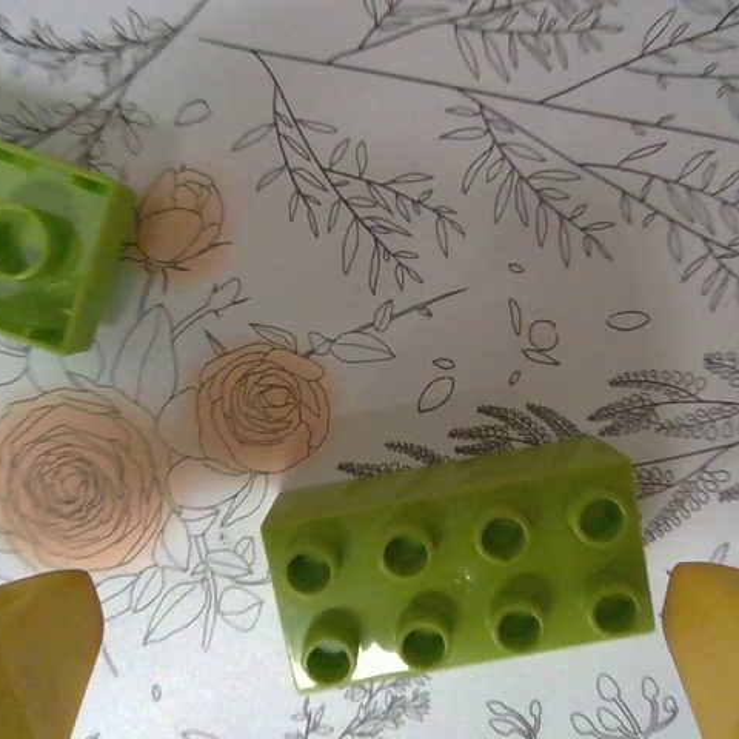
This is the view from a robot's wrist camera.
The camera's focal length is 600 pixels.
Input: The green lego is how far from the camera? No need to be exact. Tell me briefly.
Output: Roughly 100 mm from the viewpoint.
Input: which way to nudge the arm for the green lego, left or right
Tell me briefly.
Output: Right!
